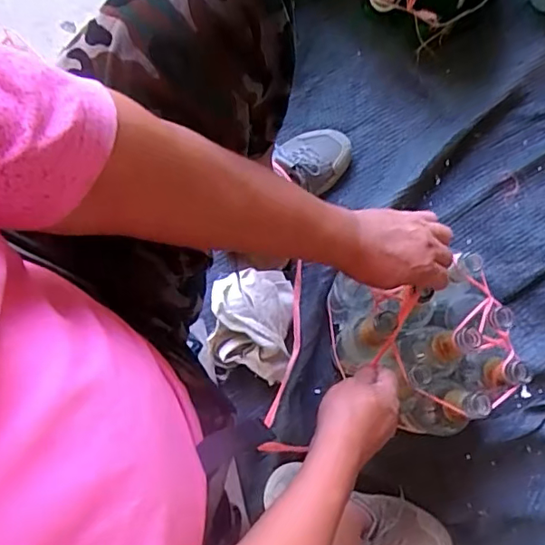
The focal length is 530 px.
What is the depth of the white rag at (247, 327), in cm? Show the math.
Edge pixels: (270, 270), (270, 386)
Physical size ≈ 17.6 cm
Size in pixels = 386 − 270 = 116 px
Distance = focal length × physical size / size in pixels = 530 × 17.6 / 116 = 80.4 cm
